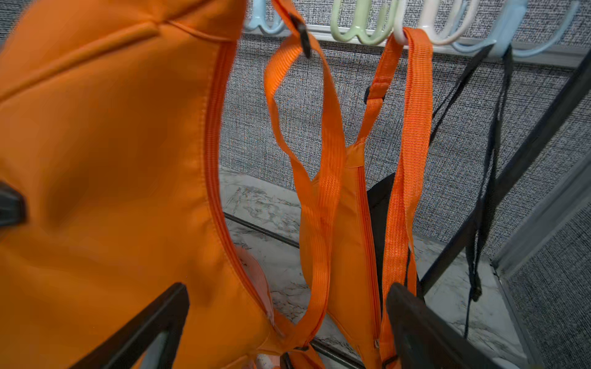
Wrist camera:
What depth does the camera see the spot at pixel column 409, row 131 at, in cm? Return JSON. -> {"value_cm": 20.9}
What's the distance to the spot at pixel column 113, row 16 from the camera position, in cm? Return JSON. -> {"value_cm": 8.3}
Which object, the spot at pixel column 304, row 124 or the spot at pixel column 185, row 66, has more distance to the camera? Return JSON. -> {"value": "spot at pixel column 304, row 124"}
What's the distance to the spot at pixel column 284, row 278 from the camera position, in cm? Return JSON. -> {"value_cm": 50.1}
What's the camera depth reading for the spot at pixel column 519, row 208, in cm? Return JSON. -> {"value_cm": 53.4}
What distance separates the spot at pixel column 508, row 240 from the camera, in cm? Return JSON. -> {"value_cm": 57.5}
Now find how far the spot at pixel column 284, row 278 is from the spot at pixel column 113, row 16. Answer in cm. Return JSON. -> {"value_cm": 50.9}
